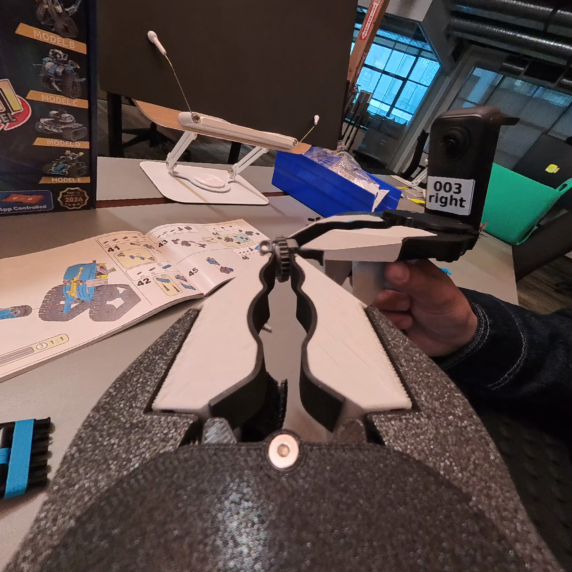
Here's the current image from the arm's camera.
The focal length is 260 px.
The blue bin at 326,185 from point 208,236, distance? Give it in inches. Just about 13.2 in.
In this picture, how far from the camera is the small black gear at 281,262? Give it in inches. 5.6 in or so.
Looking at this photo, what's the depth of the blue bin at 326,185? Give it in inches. Estimated at 23.3 in.
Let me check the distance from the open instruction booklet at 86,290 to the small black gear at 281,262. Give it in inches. The distance is about 8.3 in.
